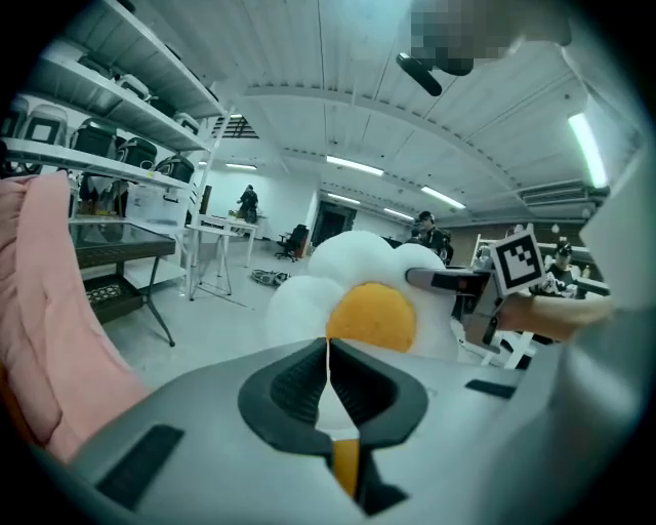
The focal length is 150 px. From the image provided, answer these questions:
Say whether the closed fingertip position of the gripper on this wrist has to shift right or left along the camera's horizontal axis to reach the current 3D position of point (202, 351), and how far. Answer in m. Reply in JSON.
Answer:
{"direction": "left", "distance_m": 0.789}

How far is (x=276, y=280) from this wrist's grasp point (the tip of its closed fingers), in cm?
215.3

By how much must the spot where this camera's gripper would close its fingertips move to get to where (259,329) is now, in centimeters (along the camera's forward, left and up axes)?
(105.6, 56.2, -50.6)

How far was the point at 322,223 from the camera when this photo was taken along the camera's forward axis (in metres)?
5.271

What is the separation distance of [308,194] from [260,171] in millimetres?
1832

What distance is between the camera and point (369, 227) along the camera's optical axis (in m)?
5.210

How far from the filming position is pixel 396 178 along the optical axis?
3.688m

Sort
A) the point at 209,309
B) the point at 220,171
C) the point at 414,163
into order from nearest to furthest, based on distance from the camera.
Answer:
the point at 209,309 < the point at 414,163 < the point at 220,171

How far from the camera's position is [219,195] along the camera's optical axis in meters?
4.591

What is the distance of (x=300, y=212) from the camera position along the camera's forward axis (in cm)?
472.9

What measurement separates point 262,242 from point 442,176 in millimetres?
5189

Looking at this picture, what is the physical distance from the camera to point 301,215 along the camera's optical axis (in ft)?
15.552

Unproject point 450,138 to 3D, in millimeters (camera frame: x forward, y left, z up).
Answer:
(1544, -1804, 1804)

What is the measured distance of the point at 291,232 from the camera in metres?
4.813

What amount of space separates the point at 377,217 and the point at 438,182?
233.7 centimetres

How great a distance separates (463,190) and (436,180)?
75.9 cm

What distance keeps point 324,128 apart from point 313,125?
23.1 cm

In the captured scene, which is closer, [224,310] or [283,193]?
[224,310]

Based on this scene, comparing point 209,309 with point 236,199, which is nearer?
point 209,309

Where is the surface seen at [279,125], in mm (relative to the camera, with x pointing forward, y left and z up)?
(2580, 1007, 2890)

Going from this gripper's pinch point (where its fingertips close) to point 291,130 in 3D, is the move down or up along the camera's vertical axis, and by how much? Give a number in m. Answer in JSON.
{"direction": "up", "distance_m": 2.897}

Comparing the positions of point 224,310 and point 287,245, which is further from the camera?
point 287,245

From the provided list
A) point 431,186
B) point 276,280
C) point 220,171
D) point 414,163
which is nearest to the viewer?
point 276,280

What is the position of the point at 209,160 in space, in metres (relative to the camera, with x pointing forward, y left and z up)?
(1.171, 1.177, 1.022)

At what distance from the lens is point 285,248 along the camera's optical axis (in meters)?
4.452

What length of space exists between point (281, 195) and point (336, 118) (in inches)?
119.61

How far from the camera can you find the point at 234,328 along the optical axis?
3.490ft
